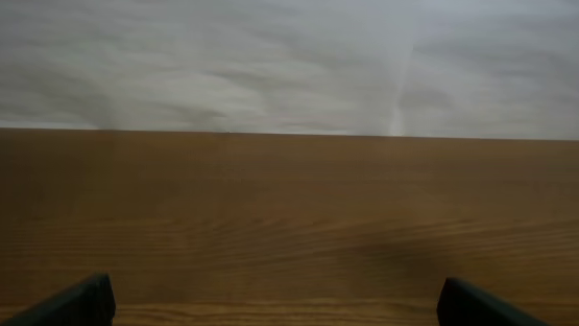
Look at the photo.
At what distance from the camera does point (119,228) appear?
It's 15.1 inches away.
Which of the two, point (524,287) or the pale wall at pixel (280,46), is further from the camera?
The pale wall at pixel (280,46) is further away.
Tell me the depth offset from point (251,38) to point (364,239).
I'd say -6.9 inches.
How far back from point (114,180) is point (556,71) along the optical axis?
About 6.8 inches further away.
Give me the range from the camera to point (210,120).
Roughly 24.9 inches from the viewpoint.
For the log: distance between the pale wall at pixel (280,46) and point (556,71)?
About 20.1 inches.
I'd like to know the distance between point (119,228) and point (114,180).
Around 4.6 inches, point to point.
